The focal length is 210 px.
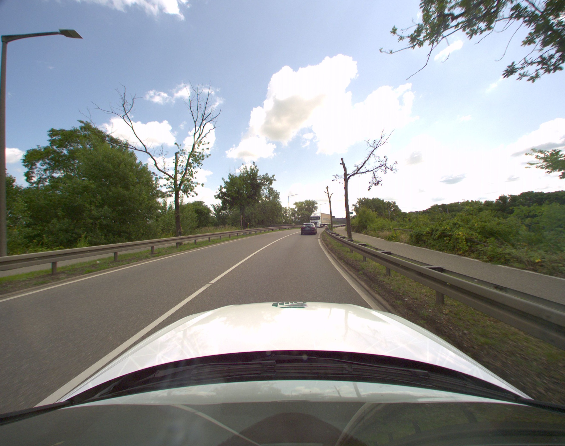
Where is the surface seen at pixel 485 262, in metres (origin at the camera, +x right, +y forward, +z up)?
(6.16, 6.55, -1.23)

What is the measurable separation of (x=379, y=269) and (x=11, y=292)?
345 inches

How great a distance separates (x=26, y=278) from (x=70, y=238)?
9.65 metres

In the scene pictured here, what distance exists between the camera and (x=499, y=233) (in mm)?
7554

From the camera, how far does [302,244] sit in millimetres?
14946

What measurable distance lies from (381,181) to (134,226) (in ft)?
55.6

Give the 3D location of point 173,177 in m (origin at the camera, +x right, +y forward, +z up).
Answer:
(-7.25, 13.59, 2.79)

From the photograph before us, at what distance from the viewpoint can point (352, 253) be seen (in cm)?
930

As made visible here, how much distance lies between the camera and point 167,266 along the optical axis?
745 cm

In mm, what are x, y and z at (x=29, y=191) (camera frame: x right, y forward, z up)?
(-18207, 15000, 2145)

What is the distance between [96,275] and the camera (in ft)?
20.3

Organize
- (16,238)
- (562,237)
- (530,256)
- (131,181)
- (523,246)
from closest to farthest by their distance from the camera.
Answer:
(530,256), (523,246), (562,237), (16,238), (131,181)

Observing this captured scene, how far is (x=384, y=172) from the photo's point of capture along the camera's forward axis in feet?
40.2

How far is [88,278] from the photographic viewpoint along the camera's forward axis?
5892mm

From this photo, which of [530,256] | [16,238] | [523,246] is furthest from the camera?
[16,238]

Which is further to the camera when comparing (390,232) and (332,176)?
(390,232)

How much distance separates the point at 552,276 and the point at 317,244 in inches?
431

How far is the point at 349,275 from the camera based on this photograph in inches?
237

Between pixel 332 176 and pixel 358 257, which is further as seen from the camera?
pixel 332 176

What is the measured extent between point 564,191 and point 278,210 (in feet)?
136

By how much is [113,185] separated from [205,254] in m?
12.6

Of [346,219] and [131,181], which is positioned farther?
[131,181]

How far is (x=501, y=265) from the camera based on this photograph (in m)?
6.04
